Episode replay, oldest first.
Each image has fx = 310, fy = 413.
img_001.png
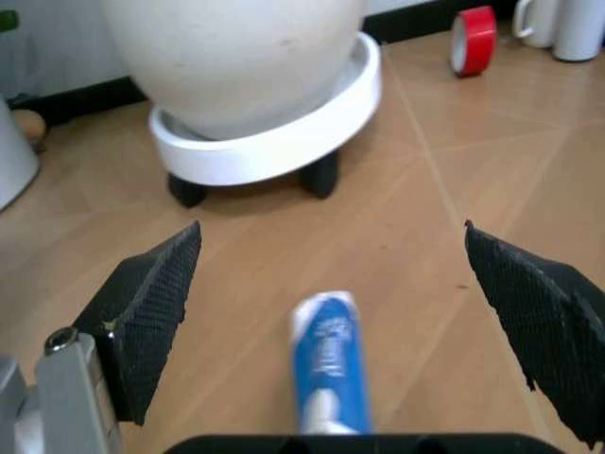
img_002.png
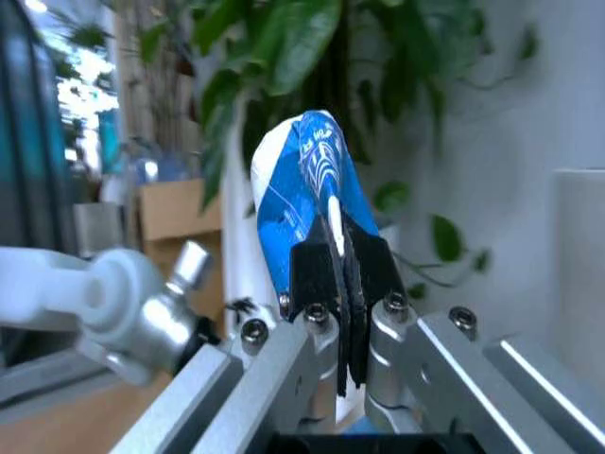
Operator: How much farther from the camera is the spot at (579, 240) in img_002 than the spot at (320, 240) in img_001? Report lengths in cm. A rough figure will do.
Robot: 28 centimeters
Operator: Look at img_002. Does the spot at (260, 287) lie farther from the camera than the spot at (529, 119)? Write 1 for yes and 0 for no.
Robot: 1
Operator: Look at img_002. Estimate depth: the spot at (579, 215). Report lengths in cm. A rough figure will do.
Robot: 71 centimeters
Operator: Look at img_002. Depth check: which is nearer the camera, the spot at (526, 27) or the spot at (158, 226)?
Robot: The spot at (526, 27)
